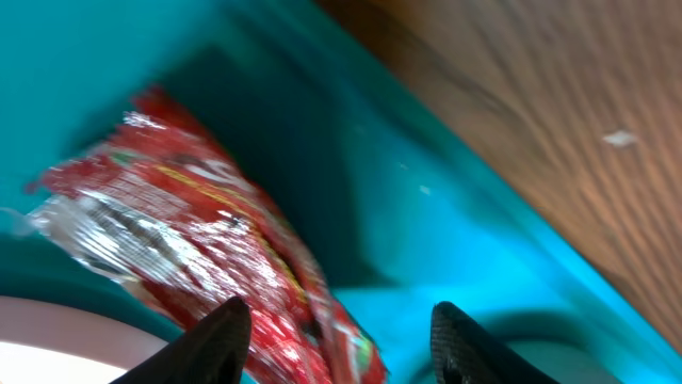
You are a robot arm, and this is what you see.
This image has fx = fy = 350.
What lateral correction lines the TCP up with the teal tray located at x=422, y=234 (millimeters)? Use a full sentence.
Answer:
In the left-right direction, the teal tray located at x=422, y=234 is displaced from the claw by 28 mm to the right.
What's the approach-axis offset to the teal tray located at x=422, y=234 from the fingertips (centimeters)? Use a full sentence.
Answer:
The approach-axis offset between the TCP and the teal tray located at x=422, y=234 is 2.8 cm.
